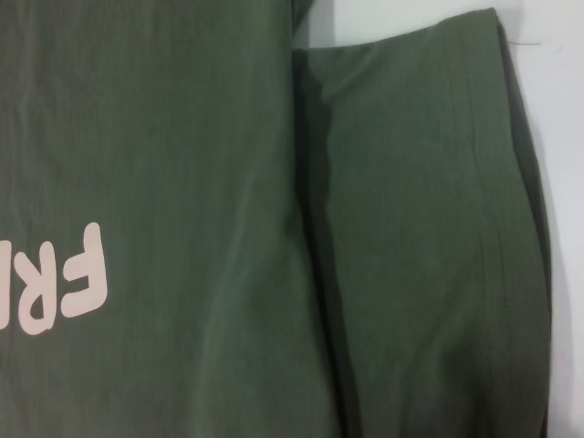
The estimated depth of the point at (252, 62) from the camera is 261mm.
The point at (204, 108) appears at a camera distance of 272mm.
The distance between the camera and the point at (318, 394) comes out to 216mm.
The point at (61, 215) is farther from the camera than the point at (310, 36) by 63mm.
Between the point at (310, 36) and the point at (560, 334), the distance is 158mm.
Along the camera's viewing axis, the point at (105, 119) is 306mm out.
